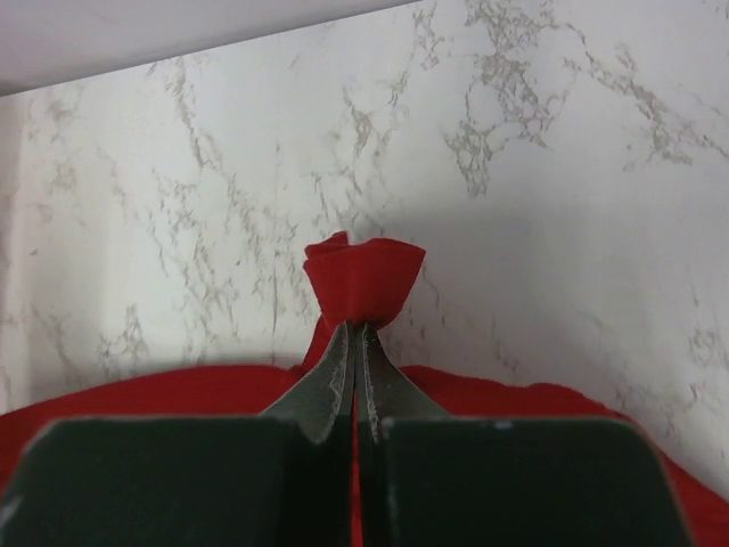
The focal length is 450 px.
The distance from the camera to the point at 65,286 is 44 centimetres.
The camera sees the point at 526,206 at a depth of 28 centimetres.
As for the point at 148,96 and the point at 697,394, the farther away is the point at 148,96.
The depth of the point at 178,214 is 38 centimetres.
